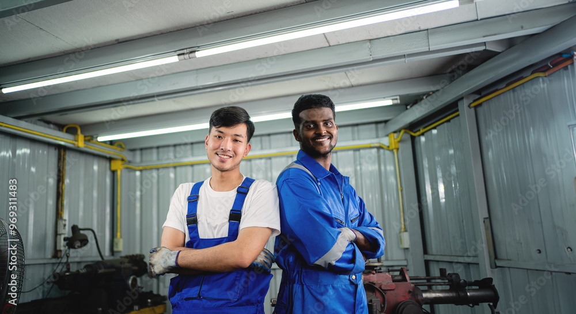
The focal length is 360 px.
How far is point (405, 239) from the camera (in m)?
5.625
